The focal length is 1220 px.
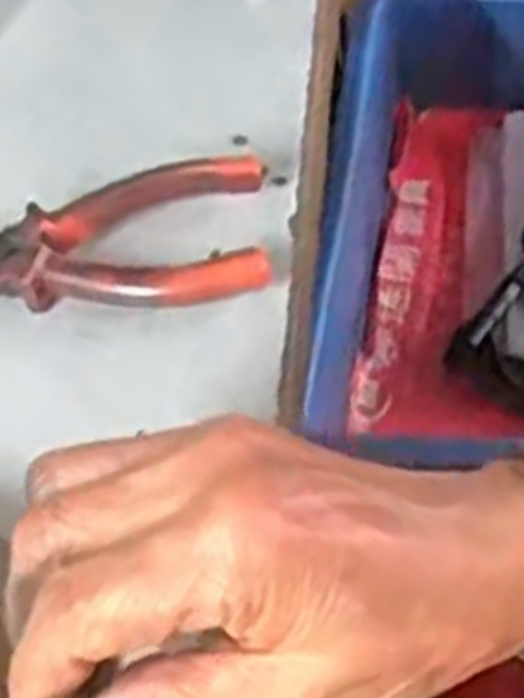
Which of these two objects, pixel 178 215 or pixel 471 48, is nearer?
pixel 178 215

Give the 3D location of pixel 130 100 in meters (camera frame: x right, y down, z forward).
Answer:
(-0.050, -0.095, 0.474)

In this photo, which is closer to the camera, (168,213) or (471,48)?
(168,213)

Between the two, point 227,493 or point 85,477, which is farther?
point 85,477

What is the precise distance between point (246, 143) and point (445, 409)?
0.173 metres

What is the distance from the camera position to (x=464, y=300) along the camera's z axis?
0.583 m

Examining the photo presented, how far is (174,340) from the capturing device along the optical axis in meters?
0.385

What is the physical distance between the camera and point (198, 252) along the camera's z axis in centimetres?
40.9

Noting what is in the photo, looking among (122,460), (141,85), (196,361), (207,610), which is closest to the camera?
(207,610)

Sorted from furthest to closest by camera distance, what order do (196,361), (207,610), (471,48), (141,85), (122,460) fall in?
(471,48) → (141,85) → (196,361) → (122,460) → (207,610)

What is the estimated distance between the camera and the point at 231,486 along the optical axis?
25.4 cm

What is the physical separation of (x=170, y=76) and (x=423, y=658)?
0.936 feet

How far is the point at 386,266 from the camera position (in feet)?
2.003

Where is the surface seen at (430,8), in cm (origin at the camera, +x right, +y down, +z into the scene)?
(8.6, -17.3, 62.4)

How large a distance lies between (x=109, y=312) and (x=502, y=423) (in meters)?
0.211

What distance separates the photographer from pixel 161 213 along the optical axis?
41.2cm

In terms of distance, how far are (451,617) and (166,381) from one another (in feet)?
0.481

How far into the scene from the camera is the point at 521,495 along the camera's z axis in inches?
11.32

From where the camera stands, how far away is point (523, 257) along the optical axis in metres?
0.589

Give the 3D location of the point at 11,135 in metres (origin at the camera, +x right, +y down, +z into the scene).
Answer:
(-0.093, -0.080, 0.468)

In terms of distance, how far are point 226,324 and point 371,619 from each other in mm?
147

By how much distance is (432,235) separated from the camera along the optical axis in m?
0.616

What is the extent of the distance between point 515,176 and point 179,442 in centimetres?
40.0
